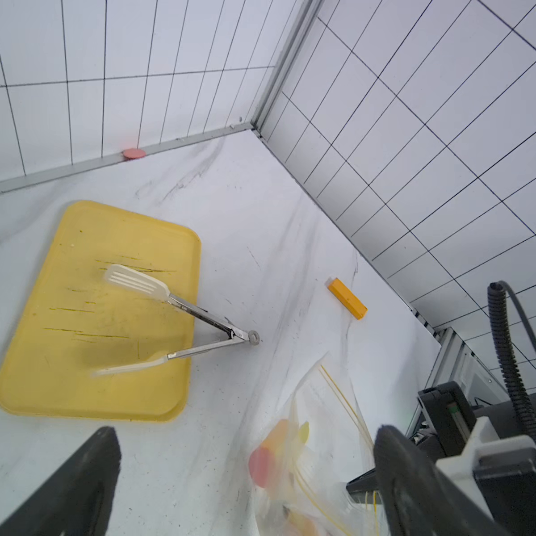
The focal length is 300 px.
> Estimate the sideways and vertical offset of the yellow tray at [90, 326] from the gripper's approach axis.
left: 20.2 centimeters, down: 16.3 centimeters
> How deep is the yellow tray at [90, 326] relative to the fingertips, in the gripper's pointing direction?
roughly 26.8 centimeters
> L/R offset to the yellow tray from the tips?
left: 20.2 centimeters
